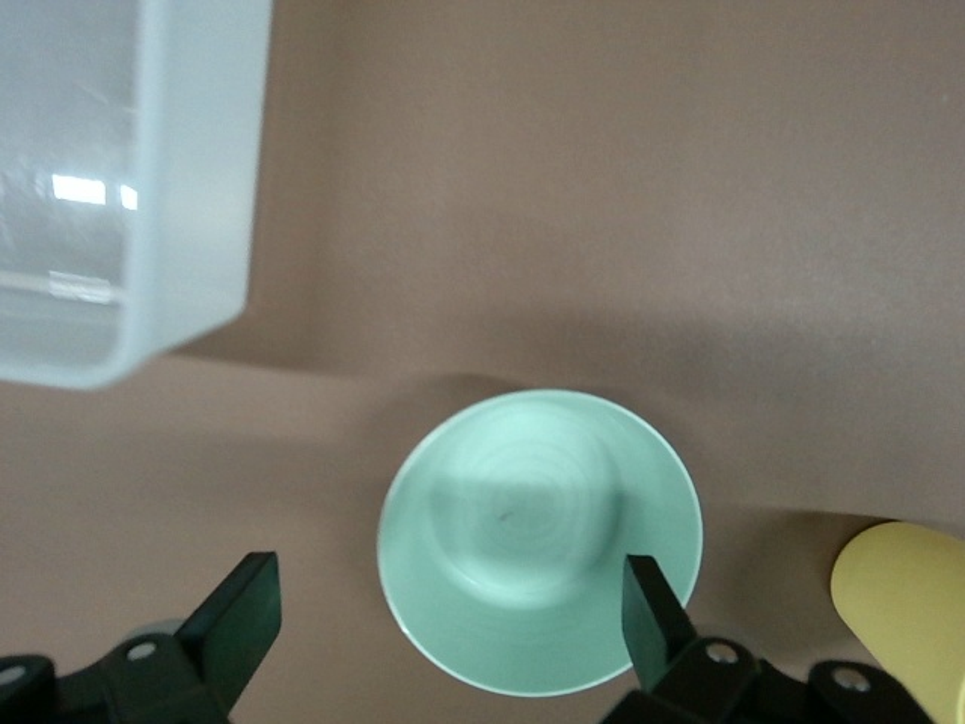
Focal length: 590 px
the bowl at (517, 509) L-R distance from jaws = Right by 2.4 centimetres
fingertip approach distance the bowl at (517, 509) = 9.1 centimetres
